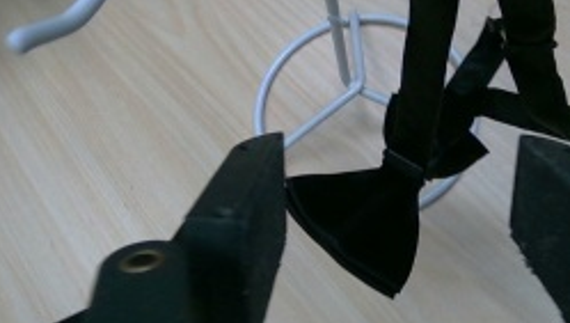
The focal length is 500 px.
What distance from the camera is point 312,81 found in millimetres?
317

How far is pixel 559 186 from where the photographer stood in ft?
0.256

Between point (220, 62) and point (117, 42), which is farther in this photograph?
point (117, 42)

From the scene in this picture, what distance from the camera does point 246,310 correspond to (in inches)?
3.00

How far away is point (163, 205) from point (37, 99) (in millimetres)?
125

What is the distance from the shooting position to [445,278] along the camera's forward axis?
10.17 inches

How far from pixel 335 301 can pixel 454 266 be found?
0.218ft

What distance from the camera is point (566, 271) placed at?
76 millimetres

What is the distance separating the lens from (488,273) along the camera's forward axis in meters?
0.254

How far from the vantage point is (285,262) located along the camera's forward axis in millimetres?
281

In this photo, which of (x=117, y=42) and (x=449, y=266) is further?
(x=117, y=42)

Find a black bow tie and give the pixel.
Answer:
(376, 221)

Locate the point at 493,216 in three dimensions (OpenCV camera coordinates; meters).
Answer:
(0.115, 0.031, 0.263)

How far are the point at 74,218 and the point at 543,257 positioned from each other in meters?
0.291

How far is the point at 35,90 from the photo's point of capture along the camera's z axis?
1.183ft

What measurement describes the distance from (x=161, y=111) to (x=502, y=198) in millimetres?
217

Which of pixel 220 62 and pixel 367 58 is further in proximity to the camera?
pixel 220 62

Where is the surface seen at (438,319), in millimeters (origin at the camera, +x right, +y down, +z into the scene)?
(80, 82, 252)
